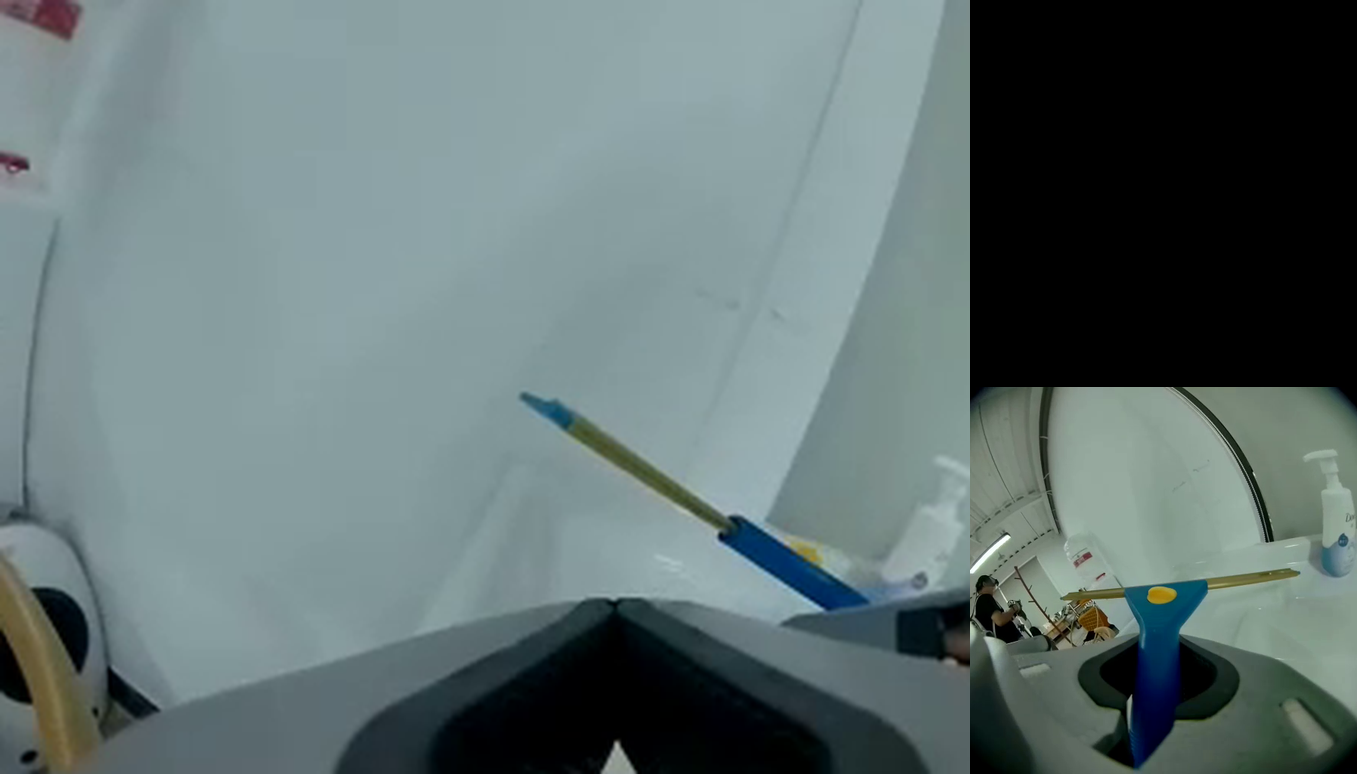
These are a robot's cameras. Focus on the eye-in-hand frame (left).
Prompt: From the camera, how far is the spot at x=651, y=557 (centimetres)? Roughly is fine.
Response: approximately 43 cm

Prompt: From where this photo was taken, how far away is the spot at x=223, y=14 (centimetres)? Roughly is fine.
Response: approximately 57 cm

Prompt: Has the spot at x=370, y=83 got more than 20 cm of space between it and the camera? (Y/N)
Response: Y

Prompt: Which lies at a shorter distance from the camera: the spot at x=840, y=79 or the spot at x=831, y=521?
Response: the spot at x=840, y=79

